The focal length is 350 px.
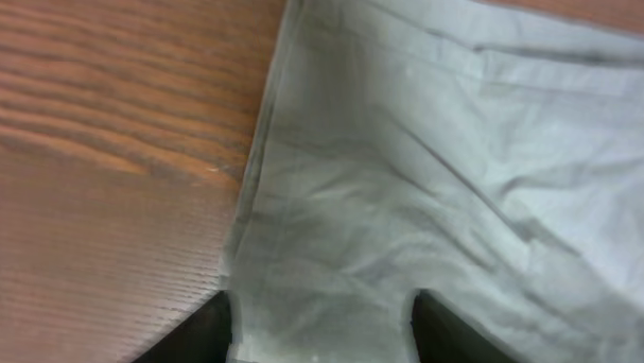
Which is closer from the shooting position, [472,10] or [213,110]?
[213,110]

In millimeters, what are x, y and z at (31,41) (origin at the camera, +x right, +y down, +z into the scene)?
(-164, -78, 193)

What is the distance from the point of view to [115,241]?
0.192m

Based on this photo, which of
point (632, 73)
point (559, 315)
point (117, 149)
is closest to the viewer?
point (117, 149)

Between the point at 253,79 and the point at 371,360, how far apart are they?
0.186 meters

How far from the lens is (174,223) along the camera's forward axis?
197 millimetres

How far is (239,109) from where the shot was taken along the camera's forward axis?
207mm

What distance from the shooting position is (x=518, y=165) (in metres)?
0.232

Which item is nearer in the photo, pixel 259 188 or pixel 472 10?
pixel 259 188

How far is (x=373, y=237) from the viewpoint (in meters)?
0.214

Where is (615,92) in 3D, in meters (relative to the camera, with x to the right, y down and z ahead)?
(0.213, -0.064, 0.247)

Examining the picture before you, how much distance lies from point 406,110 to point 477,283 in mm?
121

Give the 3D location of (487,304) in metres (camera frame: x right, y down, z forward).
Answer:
(0.108, 0.080, 0.222)

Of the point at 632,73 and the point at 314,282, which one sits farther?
the point at 632,73

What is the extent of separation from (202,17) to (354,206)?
0.147m

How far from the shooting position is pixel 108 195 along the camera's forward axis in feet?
0.635

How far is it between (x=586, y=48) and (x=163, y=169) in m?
0.299

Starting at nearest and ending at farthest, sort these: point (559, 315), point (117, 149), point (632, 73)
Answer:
point (117, 149) < point (559, 315) < point (632, 73)

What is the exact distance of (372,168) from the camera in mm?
217

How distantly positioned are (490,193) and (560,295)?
0.085 metres

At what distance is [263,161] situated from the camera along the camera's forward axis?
20.7cm

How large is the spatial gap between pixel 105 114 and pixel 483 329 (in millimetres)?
266

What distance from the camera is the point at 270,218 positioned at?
8.09 inches
